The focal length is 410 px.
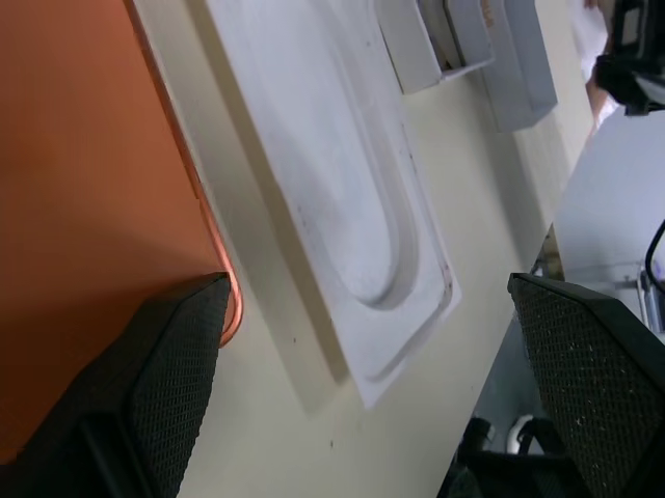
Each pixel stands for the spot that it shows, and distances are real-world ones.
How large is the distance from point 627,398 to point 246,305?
0.093 metres

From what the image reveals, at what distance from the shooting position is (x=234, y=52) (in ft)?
0.431

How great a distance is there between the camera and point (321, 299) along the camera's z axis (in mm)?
146

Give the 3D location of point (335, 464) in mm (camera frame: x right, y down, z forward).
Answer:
(1, 74, 142)

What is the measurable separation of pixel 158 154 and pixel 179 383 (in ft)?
0.177

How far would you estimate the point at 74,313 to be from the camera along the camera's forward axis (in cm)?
8.1

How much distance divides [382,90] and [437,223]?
0.240ft

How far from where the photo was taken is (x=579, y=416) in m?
0.075

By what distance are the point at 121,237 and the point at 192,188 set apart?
0.023 metres

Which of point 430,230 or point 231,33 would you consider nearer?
point 231,33

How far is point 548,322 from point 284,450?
0.087m

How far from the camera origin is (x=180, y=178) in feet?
0.327

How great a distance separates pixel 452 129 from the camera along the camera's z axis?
25.5 cm

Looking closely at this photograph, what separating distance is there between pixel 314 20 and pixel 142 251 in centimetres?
12.6

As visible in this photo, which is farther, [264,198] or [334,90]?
[334,90]

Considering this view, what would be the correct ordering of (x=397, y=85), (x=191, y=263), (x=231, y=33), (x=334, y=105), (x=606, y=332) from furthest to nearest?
1. (x=397, y=85)
2. (x=334, y=105)
3. (x=231, y=33)
4. (x=191, y=263)
5. (x=606, y=332)

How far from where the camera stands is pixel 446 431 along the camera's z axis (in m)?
0.200

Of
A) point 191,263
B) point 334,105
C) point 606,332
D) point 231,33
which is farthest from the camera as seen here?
point 334,105

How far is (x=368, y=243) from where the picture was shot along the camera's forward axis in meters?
0.172

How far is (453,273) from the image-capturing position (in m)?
0.216

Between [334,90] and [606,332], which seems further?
[334,90]

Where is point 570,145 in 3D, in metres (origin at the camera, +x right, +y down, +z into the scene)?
(0.304, -0.136, 0.521)

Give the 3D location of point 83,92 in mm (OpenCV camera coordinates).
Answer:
(-52, -33, 85)
